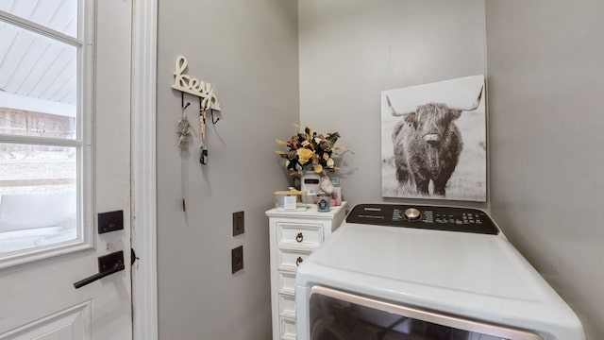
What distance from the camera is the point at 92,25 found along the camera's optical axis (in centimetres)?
75

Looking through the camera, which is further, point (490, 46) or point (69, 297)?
point (490, 46)

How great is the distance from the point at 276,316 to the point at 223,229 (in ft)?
2.01

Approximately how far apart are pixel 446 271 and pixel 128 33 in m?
1.34

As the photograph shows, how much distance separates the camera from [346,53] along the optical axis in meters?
1.68

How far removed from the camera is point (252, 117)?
1367 millimetres

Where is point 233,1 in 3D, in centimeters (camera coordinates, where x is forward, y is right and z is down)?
(123, -38, -93)

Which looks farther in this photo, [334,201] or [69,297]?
[334,201]

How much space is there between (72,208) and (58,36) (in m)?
0.54

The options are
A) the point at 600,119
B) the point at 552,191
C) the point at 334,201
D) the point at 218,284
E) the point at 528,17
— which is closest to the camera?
the point at 600,119

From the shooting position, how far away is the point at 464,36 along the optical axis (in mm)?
1376

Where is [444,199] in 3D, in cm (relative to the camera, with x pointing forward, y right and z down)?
(140, 90, 19)

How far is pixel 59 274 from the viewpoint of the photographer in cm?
69

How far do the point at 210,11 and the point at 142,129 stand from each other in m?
0.70

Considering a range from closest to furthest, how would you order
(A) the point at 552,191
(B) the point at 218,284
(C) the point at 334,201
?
(A) the point at 552,191
(B) the point at 218,284
(C) the point at 334,201

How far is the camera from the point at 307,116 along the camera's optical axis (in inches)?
71.9

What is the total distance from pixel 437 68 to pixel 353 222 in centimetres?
114

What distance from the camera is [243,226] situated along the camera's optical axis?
1.29 metres

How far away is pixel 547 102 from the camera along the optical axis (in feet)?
2.19

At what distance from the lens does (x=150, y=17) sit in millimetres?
842

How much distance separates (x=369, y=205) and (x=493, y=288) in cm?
81

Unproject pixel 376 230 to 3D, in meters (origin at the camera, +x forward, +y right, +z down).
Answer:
(1.04, 0.35, 0.29)

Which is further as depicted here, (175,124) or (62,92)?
(175,124)
